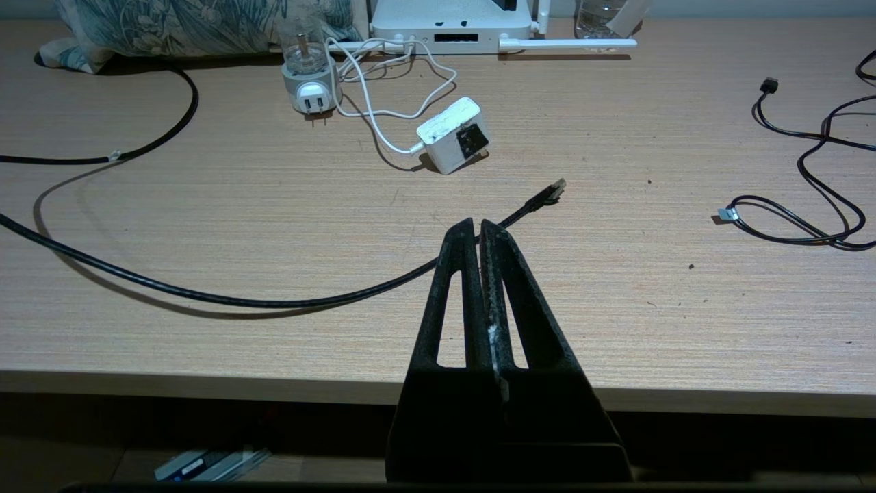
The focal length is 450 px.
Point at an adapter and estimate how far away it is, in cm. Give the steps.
Position in the image: (454, 135)
Edges: (428, 153), (482, 117)
Size in pixels = √((482 − 428)² + (153 − 117)²) = 65 px
Real size ≈ 5.8 cm
Depth = focal length × real size ÷ size in pixels = 450 × 5.8 ÷ 65 = 40.2 cm
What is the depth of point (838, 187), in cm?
40.4
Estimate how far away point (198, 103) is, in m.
0.52
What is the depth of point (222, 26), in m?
0.54
